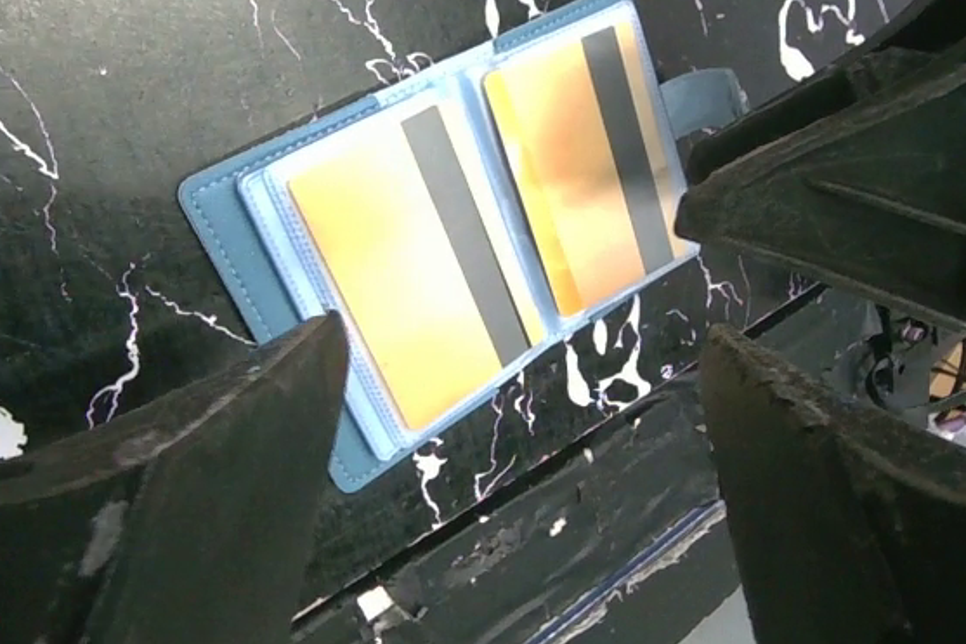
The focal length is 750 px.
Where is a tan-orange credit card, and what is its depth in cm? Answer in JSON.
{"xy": [571, 103], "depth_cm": 24.2}
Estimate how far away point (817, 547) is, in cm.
9.4
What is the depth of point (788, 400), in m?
0.106
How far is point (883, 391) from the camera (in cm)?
40.8
